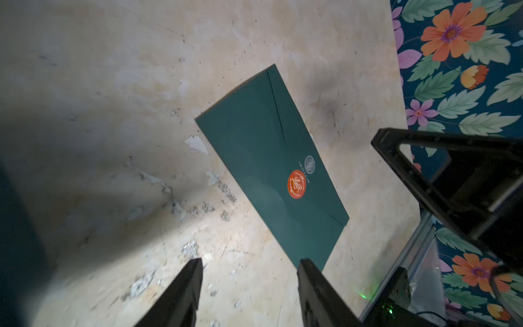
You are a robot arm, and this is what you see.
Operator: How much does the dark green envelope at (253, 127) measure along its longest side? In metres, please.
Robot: ~0.219m.
